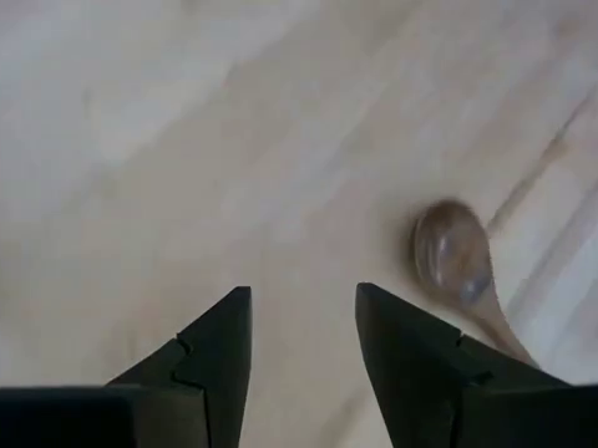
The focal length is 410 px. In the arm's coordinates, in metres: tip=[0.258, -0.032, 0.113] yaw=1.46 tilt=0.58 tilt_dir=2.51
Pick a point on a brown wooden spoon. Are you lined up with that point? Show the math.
Brown wooden spoon: pixel (450, 237)
Where the gripper would land: (214, 293)
Error right in the picture: about 0.140 m
Error up in the picture: about 0.034 m
Picture right, in the arm's axes = (cos(yaw), sin(yaw)) = (cos(1.46), sin(1.46)) = (0.111, 0.994)
Picture up, in the arm's axes = (-sin(yaw), cos(yaw)) = (-0.994, 0.111)
Move = error right * picture right + error up * picture up = 0.140 * (0.111, 0.994) + 0.034 * (-0.994, 0.111) = (-0.018, 0.143) m
Target = tip + move = (0.258, -0.032) + (-0.018, 0.143) = (0.240, 0.111) m
Length of the move = sqrt((-0.018)^2 + 0.143^2) = 0.144 m
Lined up (within 0.02 m)? 0.144 >= 0.02, so no
